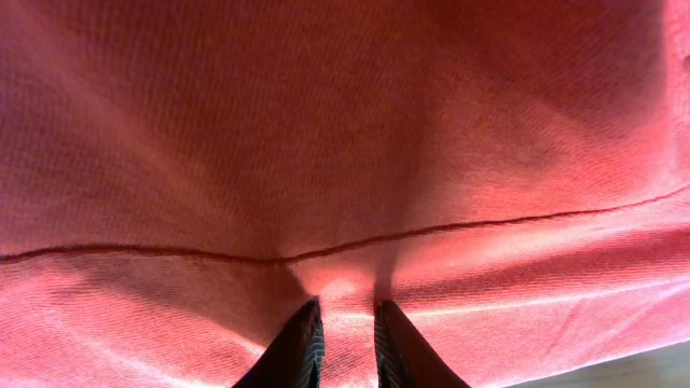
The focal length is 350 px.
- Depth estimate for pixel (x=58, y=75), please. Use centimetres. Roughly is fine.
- It's about 5 centimetres away.
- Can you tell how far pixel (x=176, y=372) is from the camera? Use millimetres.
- Estimated at 95 millimetres.
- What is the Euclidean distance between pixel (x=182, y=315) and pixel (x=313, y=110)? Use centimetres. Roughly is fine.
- Roughly 6 centimetres in a straight line.
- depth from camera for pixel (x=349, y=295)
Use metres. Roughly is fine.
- About 0.09 metres.
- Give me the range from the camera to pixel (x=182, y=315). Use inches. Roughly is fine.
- 3 inches, roughly.
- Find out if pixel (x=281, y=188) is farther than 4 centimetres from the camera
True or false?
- true
